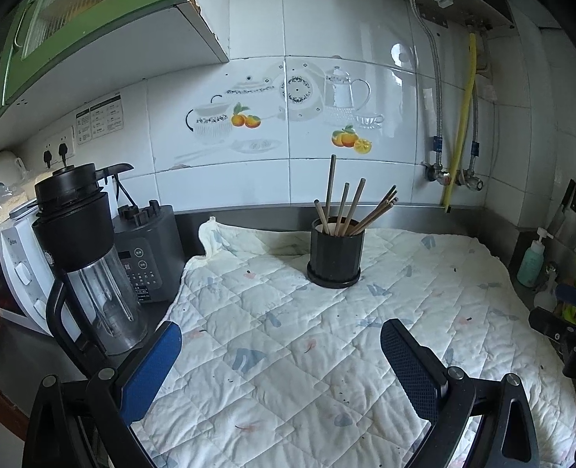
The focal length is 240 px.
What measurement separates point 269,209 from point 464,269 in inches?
20.22

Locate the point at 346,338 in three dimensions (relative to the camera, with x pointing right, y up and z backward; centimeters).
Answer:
(9.2, -15.8, -33.7)

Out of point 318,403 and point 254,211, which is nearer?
point 318,403

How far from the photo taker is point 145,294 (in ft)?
1.307

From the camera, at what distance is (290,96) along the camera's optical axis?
0.477m

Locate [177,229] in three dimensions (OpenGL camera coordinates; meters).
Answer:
(-0.246, 0.013, -0.497)

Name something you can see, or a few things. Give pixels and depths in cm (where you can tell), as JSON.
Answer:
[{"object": "white appliance", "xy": [17, 277]}, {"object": "blender jug", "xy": [84, 261], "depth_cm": 23.9}, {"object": "black round holder", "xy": [335, 256], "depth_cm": 43.7}, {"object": "white quilted cloth", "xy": [299, 351], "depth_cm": 31.7}]

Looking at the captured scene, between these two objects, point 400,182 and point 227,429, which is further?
point 400,182

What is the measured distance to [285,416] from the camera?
0.731 feet

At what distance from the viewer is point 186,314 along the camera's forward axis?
0.384 metres

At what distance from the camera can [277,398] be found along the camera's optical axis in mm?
245

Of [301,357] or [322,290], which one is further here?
[322,290]

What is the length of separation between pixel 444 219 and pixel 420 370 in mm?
671

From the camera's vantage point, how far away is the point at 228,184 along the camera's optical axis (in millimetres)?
551

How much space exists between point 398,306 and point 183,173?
1.805ft

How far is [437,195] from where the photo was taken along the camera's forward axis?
0.593 m

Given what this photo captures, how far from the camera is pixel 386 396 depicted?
0.236 metres

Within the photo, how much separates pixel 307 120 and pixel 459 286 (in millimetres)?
506
